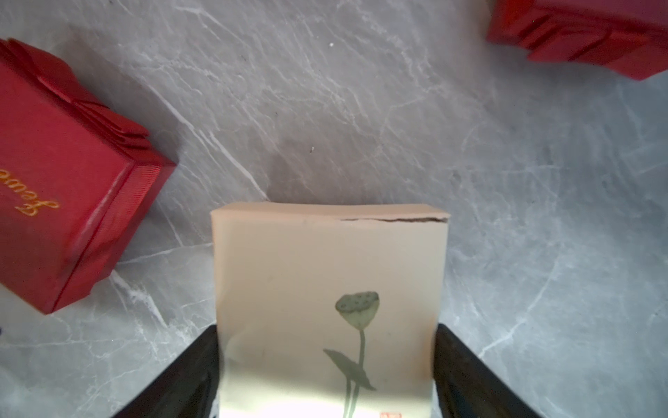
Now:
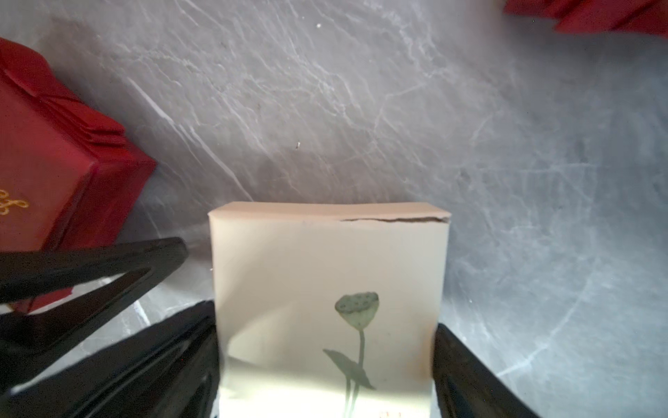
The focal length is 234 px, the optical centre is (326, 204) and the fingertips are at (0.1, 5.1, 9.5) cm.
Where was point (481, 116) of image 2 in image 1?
[469, 126]
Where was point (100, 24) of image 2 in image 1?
[121, 34]
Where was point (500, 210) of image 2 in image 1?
[485, 205]
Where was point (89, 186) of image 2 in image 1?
[121, 187]
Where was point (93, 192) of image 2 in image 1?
[123, 192]
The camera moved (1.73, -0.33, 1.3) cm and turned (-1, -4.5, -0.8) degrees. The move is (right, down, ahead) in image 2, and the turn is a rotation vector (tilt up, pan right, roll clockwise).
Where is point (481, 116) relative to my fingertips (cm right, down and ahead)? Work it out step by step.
In image 1: (469, 126)
Lens distortion: small
Without the rotation = (469, 126) rotated by (1, 4.5, 0.8) degrees = (498, 119)
Parallax in x = 498 - 481 = 17 px
Pixels from centre = 498 - 326 = 172 px
Depth = (focal length * move right - pixels from centre * move ahead) / parallax = (234 * 1.73 - 172 * 1.3) / 17 = (404.82 - 223.6) / 17 = 181.22 / 17 = 10.7 cm
Right of the camera ≈ 7.1 cm
Down from the camera ≈ -3.7 cm
From the fingertips = (right, down, depth) - fingertips = (7.1, -3.7, 10.7) - (0.1, 5.1, 9.5) = (7.0, -8.8, 1.2) cm
Would closing now pinch that exact spot? no
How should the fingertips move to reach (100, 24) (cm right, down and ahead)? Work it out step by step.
In image 1: (121, 34)
Lens distortion: small
Without the rotation = (121, 34) rotated by (1, 4.5, 0.8) degrees = (151, 36)
Parallax in x = 151 - 100 = 51 px
Pixels from centre = 151 - 326 = -175 px
Depth = (focal length * move right - pixels from centre * move ahead) / parallax = (234 * 1.73 - (-175) * 1.3) / 51 = (404.82 - (-227.5)) / 51 = 632.32 / 51 = 12.4 cm
Right of the camera ≈ -12.1 cm
Down from the camera ≈ -8.9 cm
From the fingertips = (right, down, depth) - fingertips = (-12.1, -8.9, 12.4) - (0.1, 5.1, 9.5) = (-12.2, -14.0, 2.9) cm
Would closing now pinch that exact spot? no
